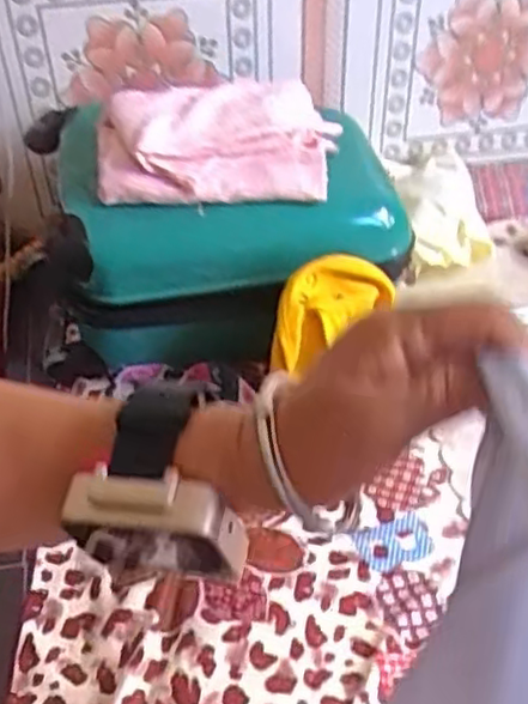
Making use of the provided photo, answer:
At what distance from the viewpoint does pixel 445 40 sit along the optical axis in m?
1.139

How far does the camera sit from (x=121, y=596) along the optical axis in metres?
0.732

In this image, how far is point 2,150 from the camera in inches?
42.60

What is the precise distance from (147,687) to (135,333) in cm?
36.7

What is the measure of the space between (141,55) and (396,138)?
0.412 metres

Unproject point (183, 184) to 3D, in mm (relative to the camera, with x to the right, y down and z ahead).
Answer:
(-83, -173, 843)

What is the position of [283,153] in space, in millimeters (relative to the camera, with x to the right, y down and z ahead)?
(21, -211, 862)

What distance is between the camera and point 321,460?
0.928ft

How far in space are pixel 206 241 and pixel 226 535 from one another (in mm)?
628

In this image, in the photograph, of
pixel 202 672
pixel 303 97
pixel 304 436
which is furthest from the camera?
pixel 303 97

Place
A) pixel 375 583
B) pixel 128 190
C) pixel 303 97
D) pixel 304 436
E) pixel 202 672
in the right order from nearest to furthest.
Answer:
pixel 304 436
pixel 202 672
pixel 375 583
pixel 128 190
pixel 303 97

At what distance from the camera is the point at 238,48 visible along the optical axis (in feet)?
3.545

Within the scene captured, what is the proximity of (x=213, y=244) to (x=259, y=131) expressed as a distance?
0.132 m

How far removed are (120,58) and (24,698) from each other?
76.9 cm

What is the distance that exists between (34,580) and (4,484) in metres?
0.494

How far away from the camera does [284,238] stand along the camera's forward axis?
878 mm

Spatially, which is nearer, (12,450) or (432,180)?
(12,450)

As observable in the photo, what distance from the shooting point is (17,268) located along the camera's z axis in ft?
3.697

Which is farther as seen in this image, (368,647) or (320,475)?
(368,647)

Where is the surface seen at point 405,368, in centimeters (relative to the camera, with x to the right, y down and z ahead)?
(4.7, 0.5, 26.6)

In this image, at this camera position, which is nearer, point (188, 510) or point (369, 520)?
point (188, 510)

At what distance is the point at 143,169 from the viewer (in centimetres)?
84.4

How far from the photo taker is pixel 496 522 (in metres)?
0.285
